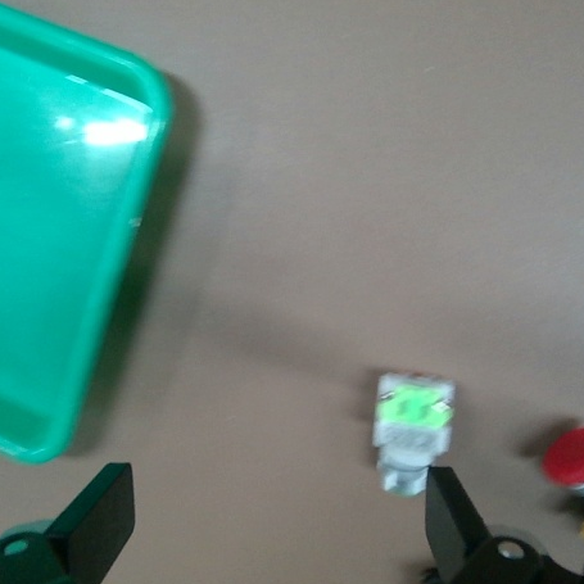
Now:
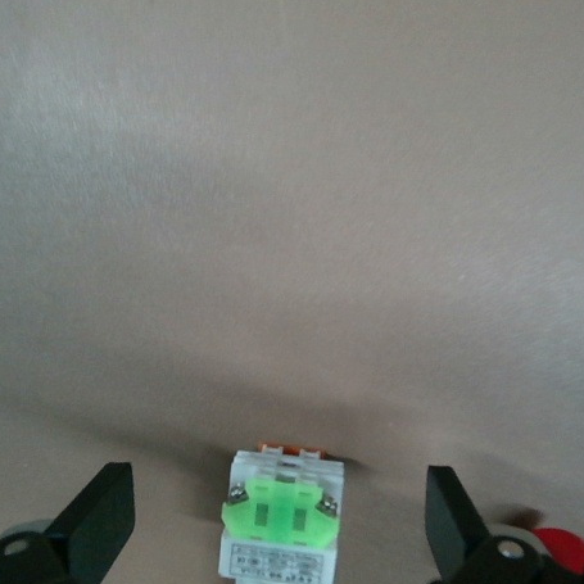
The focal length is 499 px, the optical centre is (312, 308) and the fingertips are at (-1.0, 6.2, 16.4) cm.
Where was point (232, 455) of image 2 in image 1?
[383, 375]
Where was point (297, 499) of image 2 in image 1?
[423, 399]
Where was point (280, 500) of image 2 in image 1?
[413, 399]
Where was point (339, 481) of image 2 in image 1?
[450, 390]
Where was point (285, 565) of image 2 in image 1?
[415, 439]
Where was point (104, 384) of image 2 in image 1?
[299, 336]
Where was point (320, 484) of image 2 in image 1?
[437, 391]
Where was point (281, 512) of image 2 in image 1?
[413, 407]
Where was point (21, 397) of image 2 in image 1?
[247, 345]
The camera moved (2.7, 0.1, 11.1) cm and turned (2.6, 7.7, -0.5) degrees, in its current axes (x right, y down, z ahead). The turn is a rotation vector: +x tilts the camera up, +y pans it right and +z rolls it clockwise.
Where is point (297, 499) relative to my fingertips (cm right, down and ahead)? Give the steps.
Match in image 1: (423, 399)
Lens distortion: small
Corrected for the turn = (423, 399) rotated by (-2.6, -7.7, 0.5) degrees = (354, 421)
Disparity in y = 421 − 499 = -78 px
Pixels from centre = 421 − 308 = 113 px
Depth = (focal length × move down − pixels from centre × move ahead) ÷ disparity = (499 × 0.1 − 113 × 11.1) ÷ (-78) = (49.9 − 1254.3) ÷ (-78) = -1204.4 ÷ (-78) = 15.4 cm
Right of the camera = (x − centre x) × depth ÷ focal length = (297 − 312) × 15.4 ÷ 499 = -0.5 cm
Down from the camera = (y − centre y) × depth ÷ focal length = (499 − 308) × 15.4 ÷ 499 = 5.9 cm
Offset = (right, down, depth) − fingertips = (-0.5, 5.9, 15.4) − (-1.0, 6.2, 16.4) = (0.5, -0.3, -1.0) cm
Between the fingers? yes
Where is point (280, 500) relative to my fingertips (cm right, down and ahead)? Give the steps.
Match in image 1: (413, 399)
Lens distortion: small
Corrected for the turn = (413, 399) rotated by (-2.6, -7.7, 0.5) degrees = (344, 421)
Disparity in y = 421 − 500 = -79 px
Pixels from centre = 421 − 308 = 113 px
Depth = (focal length × move down − pixels from centre × move ahead) ÷ disparity = (499 × 0.1 − 113 × 11.1) ÷ (-79) = (49.9 − 1254.3) ÷ (-79) = -1204.4 ÷ (-79) = 15.2 cm
Right of the camera = (x − centre x) × depth ÷ focal length = (280 − 312) × 15.2 ÷ 499 = -1.0 cm
Down from the camera = (y − centre y) × depth ÷ focal length = (500 − 308) × 15.2 ÷ 499 = 5.8 cm
Offset = (right, down, depth) − fingertips = (-1.0, 5.8, 15.2) − (-1.0, 6.2, 16.4) = (0.0, -0.4, -1.2) cm
Between the fingers? yes
